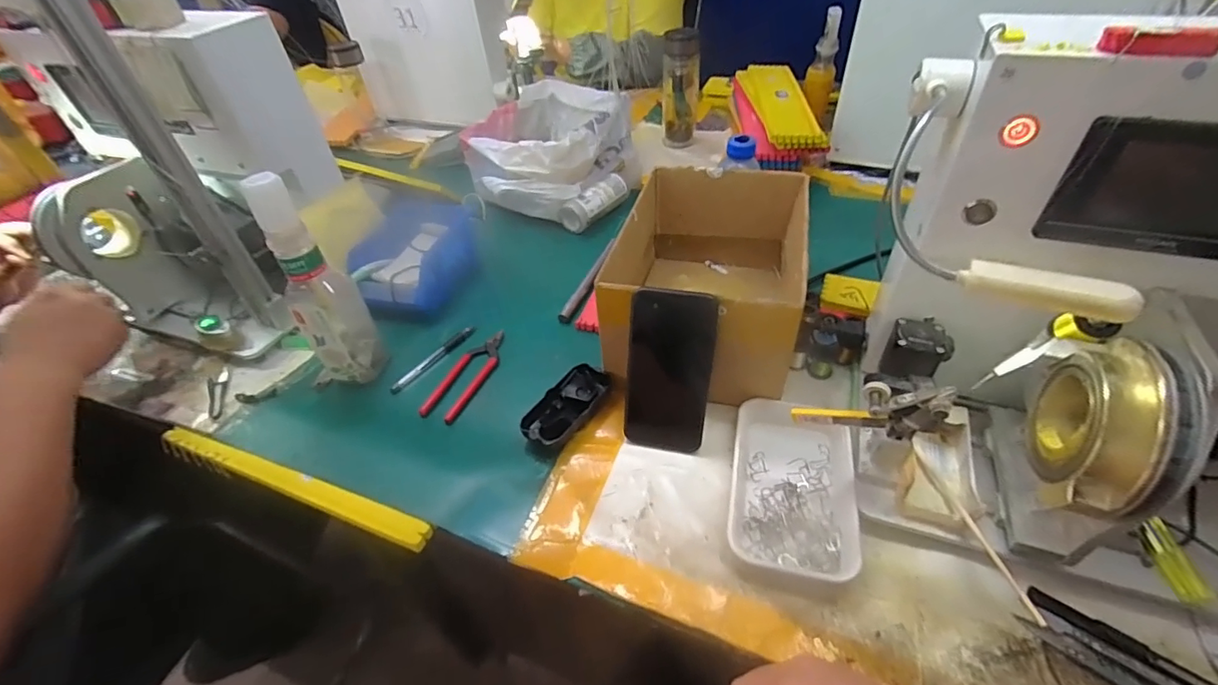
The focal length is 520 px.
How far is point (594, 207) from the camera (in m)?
0.845
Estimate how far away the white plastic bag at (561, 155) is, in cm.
94.5
